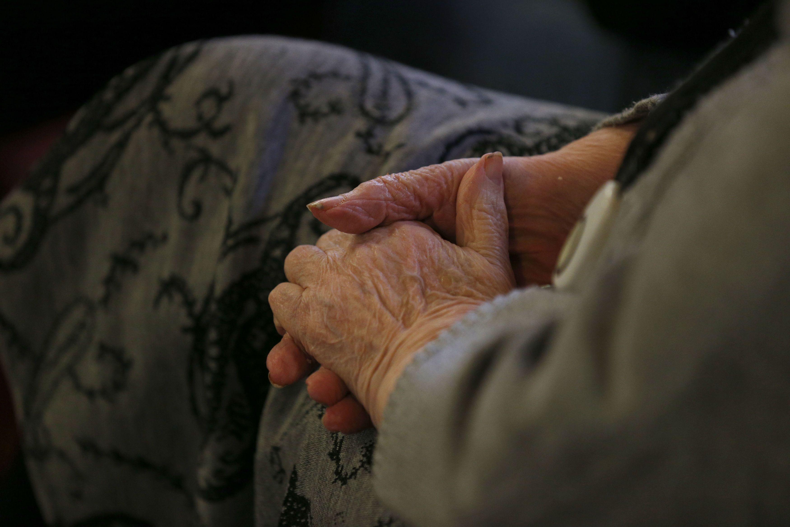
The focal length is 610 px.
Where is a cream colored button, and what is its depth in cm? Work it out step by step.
Pixel: (587, 238)
Edge pixels: (560, 288), (616, 182)
Size in pixels = sqrt((616 - 560)^2 + (288 - 182)^2) = 120 px
True size ≈ 5.0 cm
Distance = focal length * true size / size in pixels = 610 * 5.0 / 120 = 25.4 cm
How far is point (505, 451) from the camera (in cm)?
21.1
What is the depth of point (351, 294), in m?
0.33
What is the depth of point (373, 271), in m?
0.34
